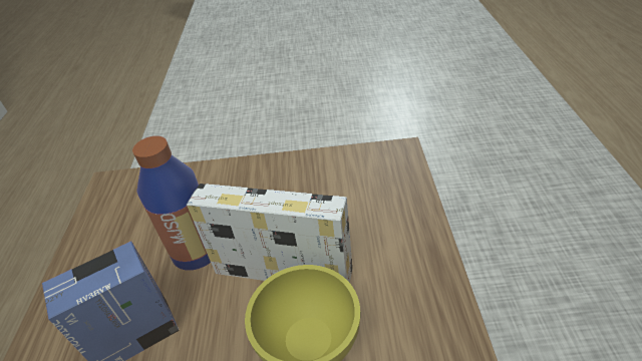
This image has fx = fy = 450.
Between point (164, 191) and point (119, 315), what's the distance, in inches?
4.3
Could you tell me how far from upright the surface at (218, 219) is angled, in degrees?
0
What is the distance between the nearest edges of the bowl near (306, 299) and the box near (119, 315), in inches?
3.0
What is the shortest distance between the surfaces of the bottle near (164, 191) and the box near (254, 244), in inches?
0.3
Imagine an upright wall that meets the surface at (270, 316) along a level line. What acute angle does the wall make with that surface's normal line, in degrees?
57
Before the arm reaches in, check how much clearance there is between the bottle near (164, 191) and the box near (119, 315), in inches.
1.5
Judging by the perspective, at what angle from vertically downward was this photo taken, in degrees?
48
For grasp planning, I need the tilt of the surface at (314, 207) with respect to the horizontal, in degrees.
0
